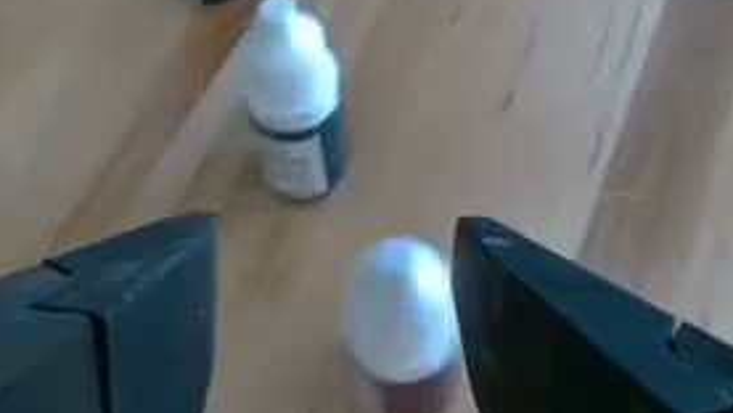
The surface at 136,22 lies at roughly 20.7 centimetres from the camera.
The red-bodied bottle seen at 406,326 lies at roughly 13.3 centimetres from the camera.
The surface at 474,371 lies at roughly 10.2 centimetres from the camera.
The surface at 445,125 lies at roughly 18.8 centimetres from the camera.
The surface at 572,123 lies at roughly 18.7 centimetres from the camera.
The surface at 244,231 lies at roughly 17.7 centimetres from the camera.
